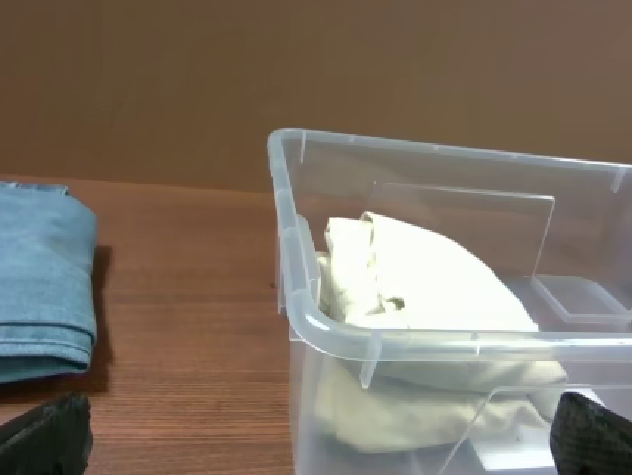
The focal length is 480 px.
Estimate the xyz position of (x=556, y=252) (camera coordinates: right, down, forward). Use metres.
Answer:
(0.253, 0.016, 0.496)

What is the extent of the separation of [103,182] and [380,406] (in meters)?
0.491

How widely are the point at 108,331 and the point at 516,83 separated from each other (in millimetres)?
519

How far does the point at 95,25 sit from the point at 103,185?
17.7 centimetres

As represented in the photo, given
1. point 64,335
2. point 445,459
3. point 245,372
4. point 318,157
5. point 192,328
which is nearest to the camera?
point 445,459

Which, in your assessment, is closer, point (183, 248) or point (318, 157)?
point (318, 157)

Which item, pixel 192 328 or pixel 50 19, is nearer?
pixel 192 328

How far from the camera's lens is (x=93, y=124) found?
1.814 feet

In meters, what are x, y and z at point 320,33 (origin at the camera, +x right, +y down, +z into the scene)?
(0.005, -0.221, 0.523)

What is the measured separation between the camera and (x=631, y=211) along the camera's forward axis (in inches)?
18.26

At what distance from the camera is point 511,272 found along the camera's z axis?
19.82 inches

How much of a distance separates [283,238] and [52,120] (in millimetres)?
425

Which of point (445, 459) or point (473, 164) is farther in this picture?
point (473, 164)

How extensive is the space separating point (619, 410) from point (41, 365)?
32.9cm

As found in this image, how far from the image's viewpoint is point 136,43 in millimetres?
513

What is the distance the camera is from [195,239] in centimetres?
49.6

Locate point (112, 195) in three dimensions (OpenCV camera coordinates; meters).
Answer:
(-0.235, -0.048, 0.558)

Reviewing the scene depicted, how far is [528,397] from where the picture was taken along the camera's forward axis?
0.720 ft

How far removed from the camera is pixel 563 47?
55.6cm

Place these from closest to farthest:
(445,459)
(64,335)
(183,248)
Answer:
(445,459) < (64,335) < (183,248)

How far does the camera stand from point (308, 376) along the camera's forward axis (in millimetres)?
209

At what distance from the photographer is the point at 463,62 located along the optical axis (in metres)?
0.555

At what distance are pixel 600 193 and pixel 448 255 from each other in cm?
20.0
